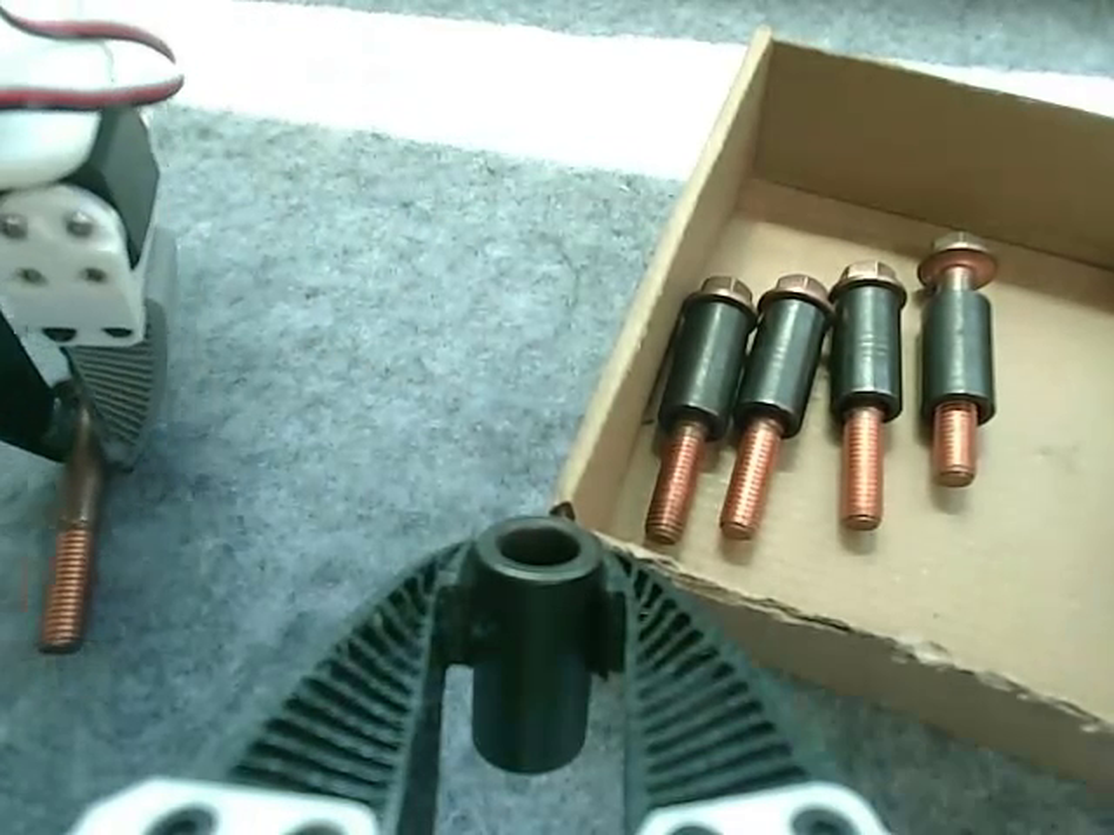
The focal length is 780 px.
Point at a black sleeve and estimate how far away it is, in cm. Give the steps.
Location: (528, 642)
Opposite edges: (524, 516), (552, 769)
Span in the image = sqrt((552 - 524)^2 + (769 - 516)^2) = 255 px
Real span: about 3.9 cm
Distance from the camera = focal length * real span / span in the image = 780 * 3.9 / 255 = 11.9 cm
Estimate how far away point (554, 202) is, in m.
0.251
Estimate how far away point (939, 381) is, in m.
0.201
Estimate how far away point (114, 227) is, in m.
0.146
